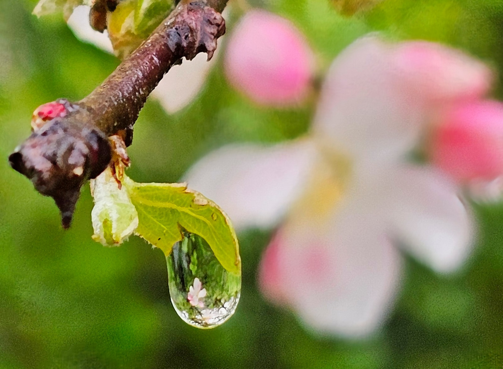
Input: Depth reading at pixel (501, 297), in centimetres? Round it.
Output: approx. 8 centimeters
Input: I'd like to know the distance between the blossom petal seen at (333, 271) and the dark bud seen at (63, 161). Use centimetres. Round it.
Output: approx. 4 centimeters
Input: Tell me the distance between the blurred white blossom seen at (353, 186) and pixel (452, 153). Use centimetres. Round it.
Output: approx. 1 centimeter
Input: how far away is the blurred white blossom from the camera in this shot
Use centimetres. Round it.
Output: approx. 7 centimeters
